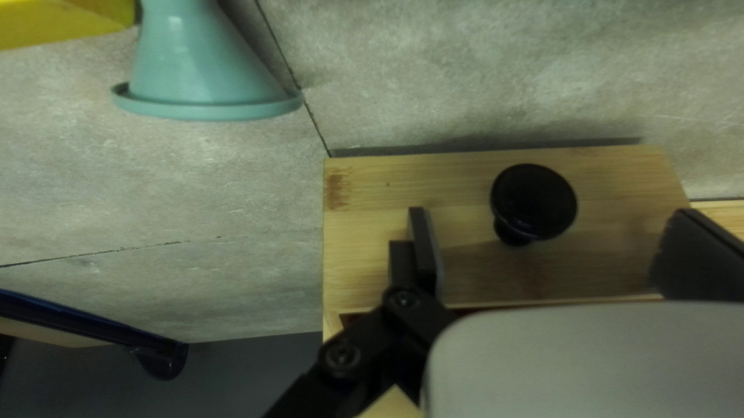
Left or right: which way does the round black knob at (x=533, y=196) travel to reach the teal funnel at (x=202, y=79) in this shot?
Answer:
left
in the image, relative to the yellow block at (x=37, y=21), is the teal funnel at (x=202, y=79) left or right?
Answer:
right
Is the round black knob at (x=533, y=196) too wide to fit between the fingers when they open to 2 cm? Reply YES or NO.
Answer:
YES
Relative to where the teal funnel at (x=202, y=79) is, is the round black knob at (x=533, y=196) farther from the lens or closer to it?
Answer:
farther
